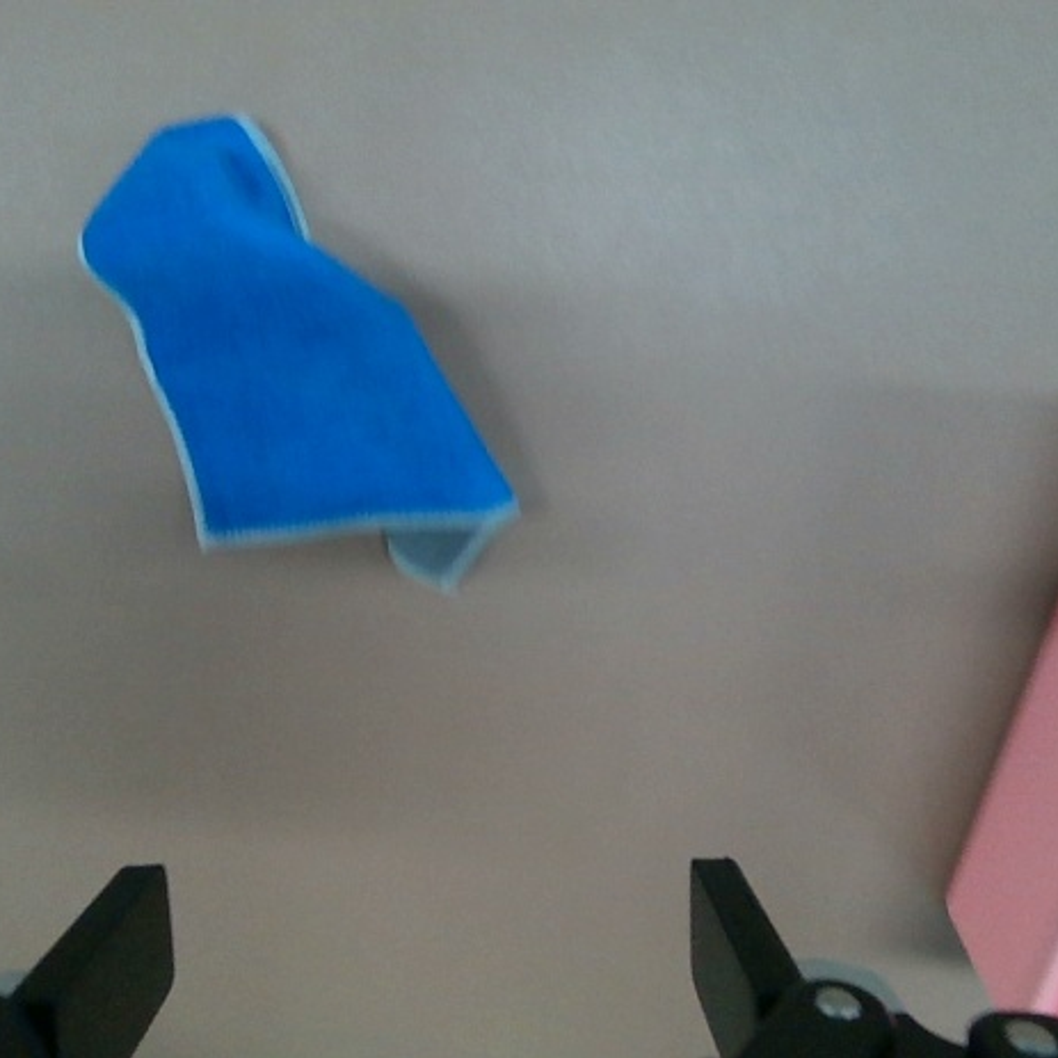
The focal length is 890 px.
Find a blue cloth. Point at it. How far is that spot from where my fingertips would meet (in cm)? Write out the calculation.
Where the fingertips would meet: pixel (433, 874), depth ~ 16.4 cm
Blue cloth: pixel (311, 410), depth ~ 41.8 cm
Ahead = object depth - fingertip depth = 41.8 - 16.4 = 25.4 cm
Right of the fingertips ~ -7.4 cm
Down from the fingertips ~ -12.7 cm
Distance = sqrt(ahead**2 + right**2 + down**2) = sqrt(25.4**2 + (-7.4)**2 + (-12.7)**2) = 29.3 cm
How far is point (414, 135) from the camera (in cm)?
38.4
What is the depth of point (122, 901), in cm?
13.3
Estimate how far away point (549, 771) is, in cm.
48.7
